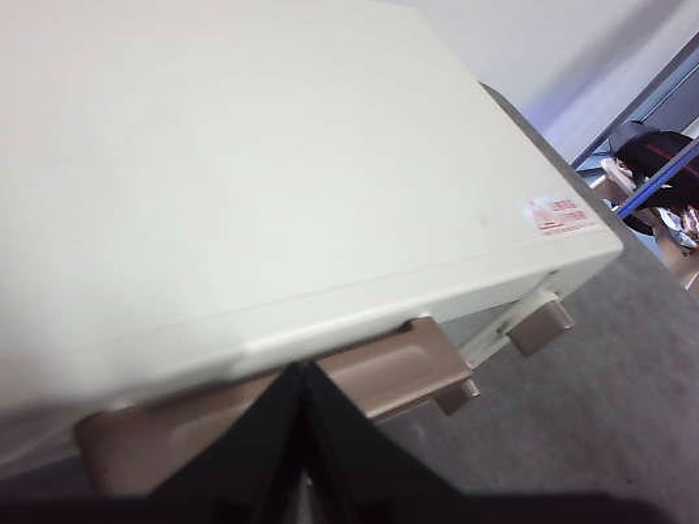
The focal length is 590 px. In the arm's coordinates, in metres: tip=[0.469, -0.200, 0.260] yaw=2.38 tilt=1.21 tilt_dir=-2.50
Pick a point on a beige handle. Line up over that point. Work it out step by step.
Beige handle: at (384, 371)
Spot straight below the gripper: (252, 473)
Error right in the image ≈ 0.048 m
Error up in the image ≈ 0.050 m
Image right, in the arm's axes = (cos(yaw), sin(yaw)) = (cos(2.38), sin(2.38)) = (-0.724, 0.690)
Image up, in the arm's axes = (-sin(yaw), cos(yaw)) = (-0.690, -0.724)
Move = error right · image right + error up · image up = 0.048 · (-0.724, 0.690) + 0.050 · (-0.690, -0.724) = (-0.069, -0.003) m
New position = tip + move = (0.469, -0.200) + (-0.069, -0.003) = (0.400, -0.203) m
Length of the move = √((-0.069)² + (-0.003)²) = 0.069 m
Lined up already (within 0.02 m)? 0.069 ≥ 0.02, so no
